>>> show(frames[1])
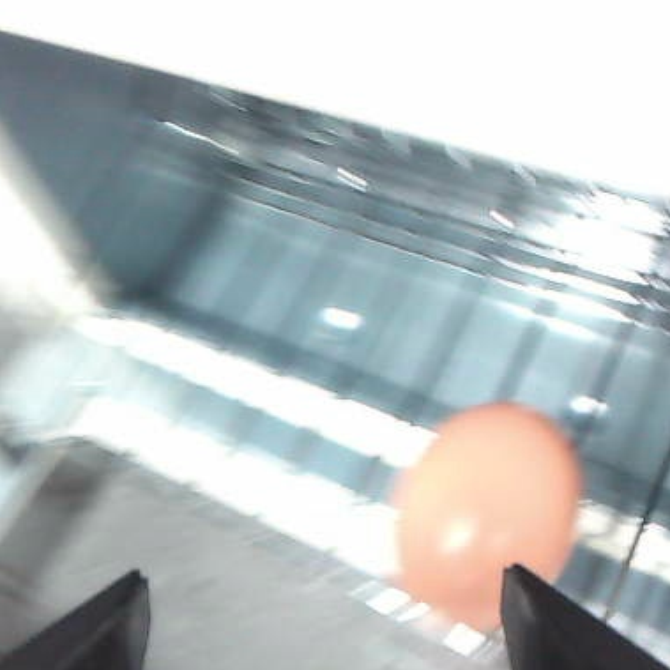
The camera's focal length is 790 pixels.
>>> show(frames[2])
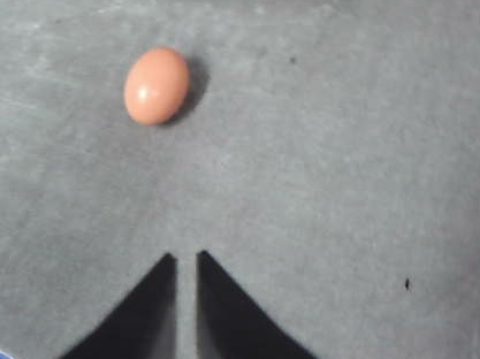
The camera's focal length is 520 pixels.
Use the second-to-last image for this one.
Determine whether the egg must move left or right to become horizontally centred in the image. left
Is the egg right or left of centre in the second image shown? left
